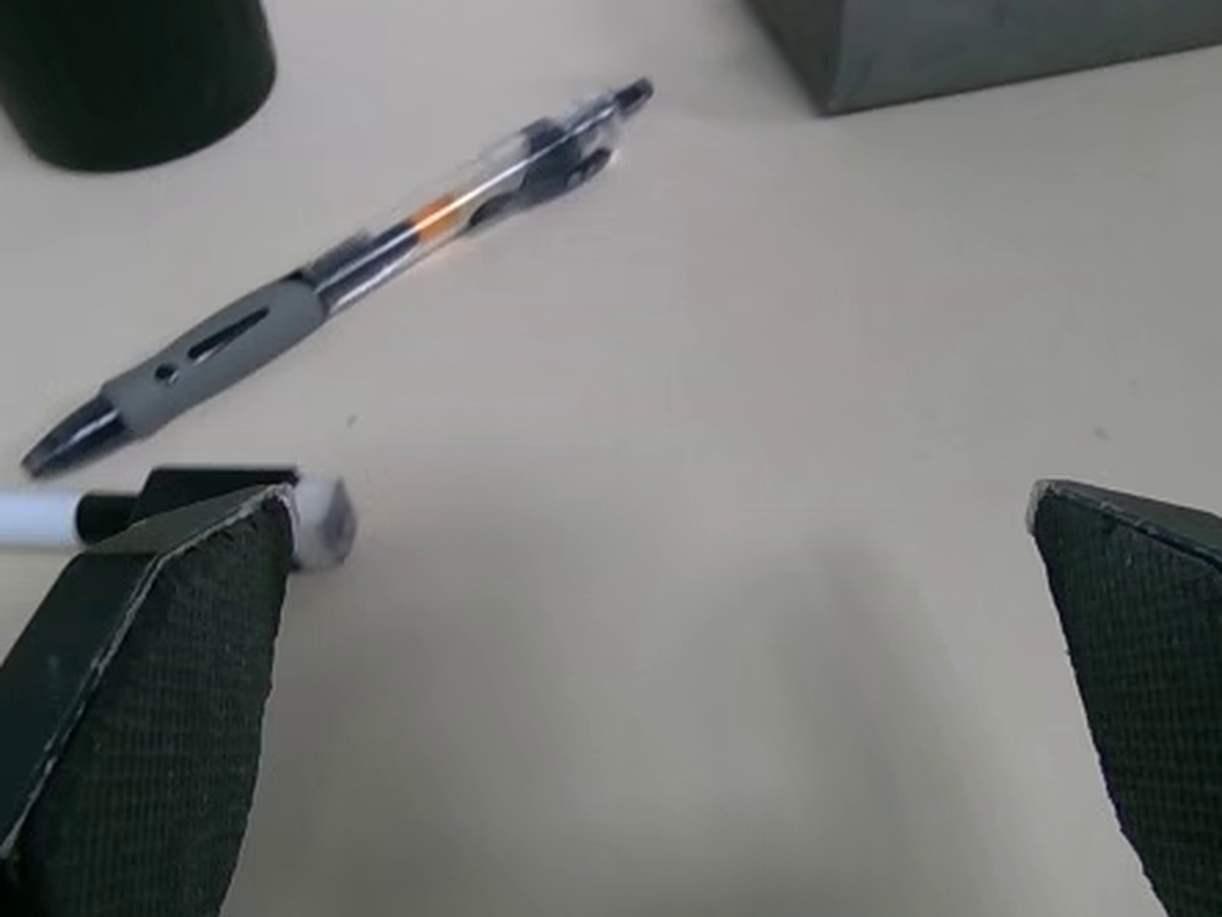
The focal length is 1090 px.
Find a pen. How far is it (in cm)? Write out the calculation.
Position in the image: (543, 161)
Edges: (22, 462), (649, 100)
Apparent size = √((649 − 22)² + (462 − 100)²) = 724 px
Real size ≈ 15.2 cm
Depth = focal length × real size ÷ apparent size = 1090 × 15.2 ÷ 724 = 22.9 cm
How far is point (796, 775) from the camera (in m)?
0.141
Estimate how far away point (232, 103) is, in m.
0.255
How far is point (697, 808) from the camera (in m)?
0.140
